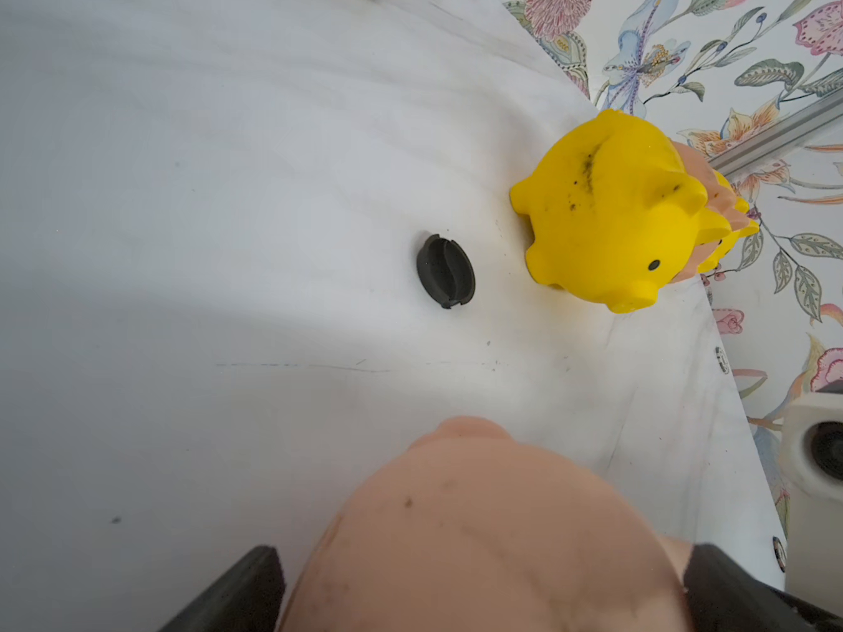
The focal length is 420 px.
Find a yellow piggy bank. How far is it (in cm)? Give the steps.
Pixel: (617, 210)
Edge pixels: (555, 144), (673, 279)
Size in pixels = √((673 − 555)² + (279 − 144)²) = 179 px
Real size ≈ 10.5 cm
Distance = focal length × real size / size in pixels = 420 × 10.5 / 179 = 24.6 cm
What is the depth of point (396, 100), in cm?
23.0
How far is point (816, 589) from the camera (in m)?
0.148
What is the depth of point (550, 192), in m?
0.257
